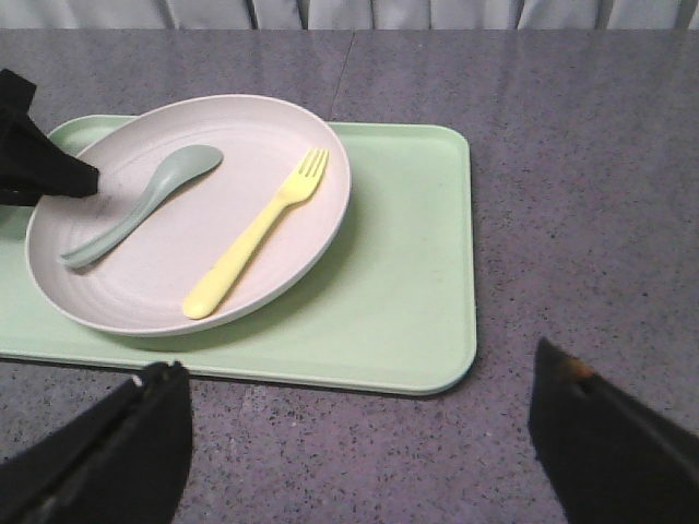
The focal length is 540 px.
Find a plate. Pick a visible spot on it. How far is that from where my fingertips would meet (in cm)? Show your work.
Where the fingertips would meet: at (359, 396), depth ≈ 11.7 cm
Plate: at (132, 292), depth ≈ 36.3 cm
Ahead = object depth − fingertip depth = 36.3 − 11.7 = 24.6 cm
Right of the fingertips ≈ -14.6 cm
Down from the fingertips ≈ -0.3 cm
Distance = √(ahead² + right² + down²) = √(24.6² + (-14.6)² + (-0.3)²) = 28.6 cm
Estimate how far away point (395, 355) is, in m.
0.316
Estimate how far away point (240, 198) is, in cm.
42.7
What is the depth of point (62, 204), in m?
0.399
